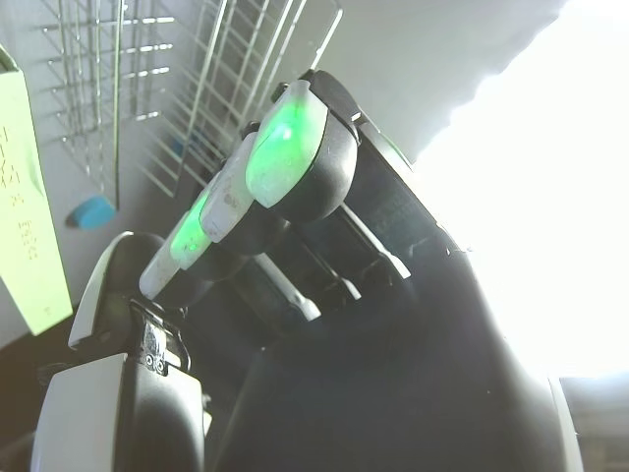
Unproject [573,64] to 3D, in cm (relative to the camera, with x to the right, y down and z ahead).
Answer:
(23.4, -17.5, 30.3)

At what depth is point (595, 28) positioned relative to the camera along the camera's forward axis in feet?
0.92

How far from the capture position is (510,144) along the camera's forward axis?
36.6 centimetres

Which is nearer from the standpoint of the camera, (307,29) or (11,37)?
(11,37)

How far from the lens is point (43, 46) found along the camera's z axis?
22.7cm

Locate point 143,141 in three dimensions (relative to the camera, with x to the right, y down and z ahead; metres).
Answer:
(-0.229, -0.126, 0.386)

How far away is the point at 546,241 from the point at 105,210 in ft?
1.99

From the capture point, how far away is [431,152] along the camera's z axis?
39.5 cm

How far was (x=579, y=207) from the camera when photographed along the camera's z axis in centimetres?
38.9

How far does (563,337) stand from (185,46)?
27.09 inches

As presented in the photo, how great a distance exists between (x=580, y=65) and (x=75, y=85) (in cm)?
46.1

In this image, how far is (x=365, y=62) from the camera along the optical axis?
1.216 ft

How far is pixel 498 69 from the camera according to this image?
1.073ft

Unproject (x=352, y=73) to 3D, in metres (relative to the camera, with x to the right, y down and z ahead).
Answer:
(0.024, -0.206, 0.382)

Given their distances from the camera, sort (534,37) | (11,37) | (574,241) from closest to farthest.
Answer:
1. (11,37)
2. (534,37)
3. (574,241)

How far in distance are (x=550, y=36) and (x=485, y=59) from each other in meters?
0.06

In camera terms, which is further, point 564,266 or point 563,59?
point 564,266

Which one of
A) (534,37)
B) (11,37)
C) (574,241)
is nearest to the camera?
(11,37)

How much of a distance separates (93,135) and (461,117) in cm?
39.2

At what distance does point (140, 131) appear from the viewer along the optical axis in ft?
1.21

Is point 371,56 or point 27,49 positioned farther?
point 371,56

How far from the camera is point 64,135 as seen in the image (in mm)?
295

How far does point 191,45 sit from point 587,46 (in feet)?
1.27
